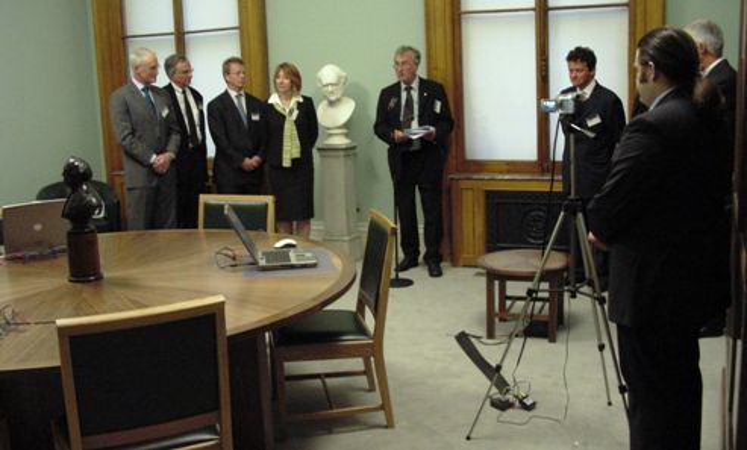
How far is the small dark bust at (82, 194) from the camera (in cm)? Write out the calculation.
Endpoints: (81, 158), (79, 230)
Actual size ≈ 26.1 cm
Size in the image = √((81 − 79)² + (230 − 158)²) = 72 px
Focal length ≈ 840 px
Depth = focal length × actual size / size in the image = 840 × 26.1 / 72 = 304.5 cm
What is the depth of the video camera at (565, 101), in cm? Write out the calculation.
Endpoints: (540, 106), (585, 99)
Actual size ≈ 18.1 cm
Size in the image = √((585 − 540)² + (106 − 99)²) = 46 px
Depth = focal length × actual size / size in the image = 840 × 18.1 / 46 = 330.5 cm
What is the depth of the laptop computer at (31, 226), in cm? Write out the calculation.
Endpoints: (2, 226), (70, 226)
Actual size ≈ 27.5 cm
Size in the image = 70 − 2 = 68 px
Depth = focal length × actual size / size in the image = 840 × 27.5 / 68 = 339.7 cm
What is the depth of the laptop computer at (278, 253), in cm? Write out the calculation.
Endpoints: (223, 214), (316, 266)
Actual size ≈ 41.3 cm
Size in the image = √((316 − 223)² + (266 − 214)²) = 107 px
Depth = focal length × actual size / size in the image = 840 × 41.3 / 107 = 324.2 cm
